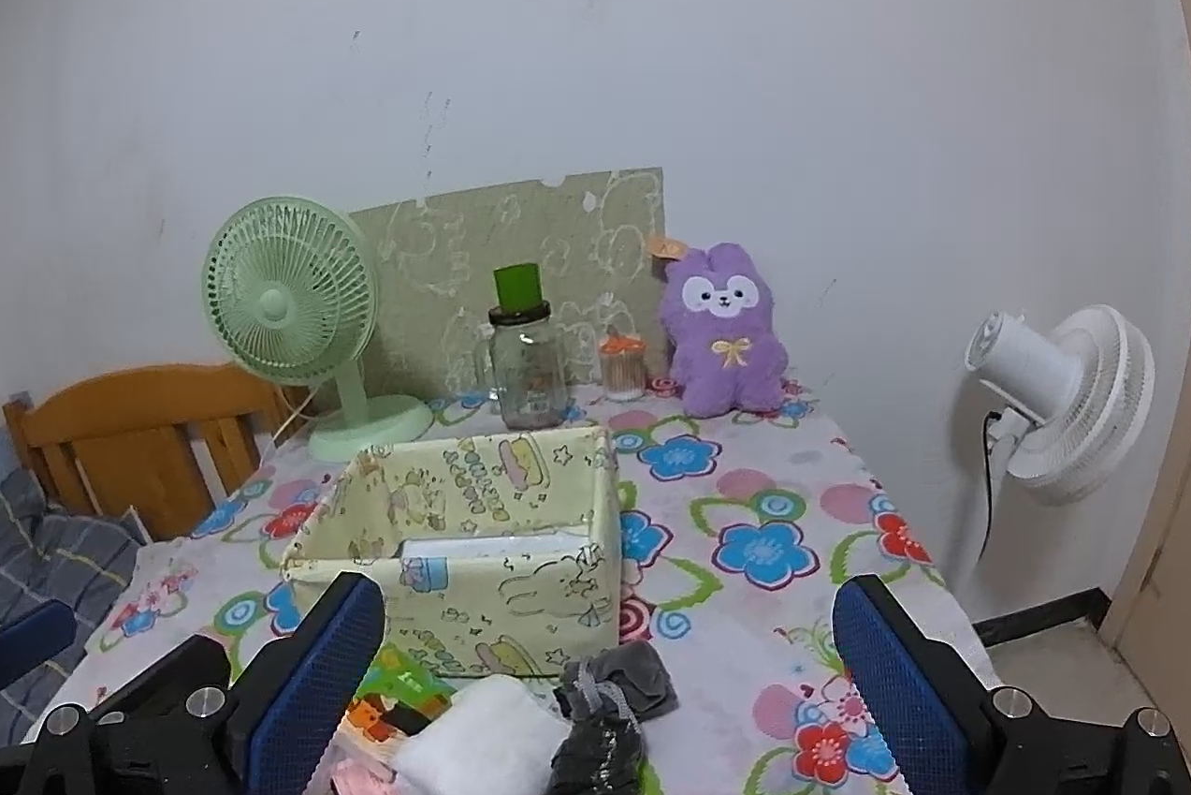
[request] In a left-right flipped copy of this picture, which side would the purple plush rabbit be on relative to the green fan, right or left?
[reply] left
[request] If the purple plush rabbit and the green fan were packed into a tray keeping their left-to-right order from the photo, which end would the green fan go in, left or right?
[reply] left
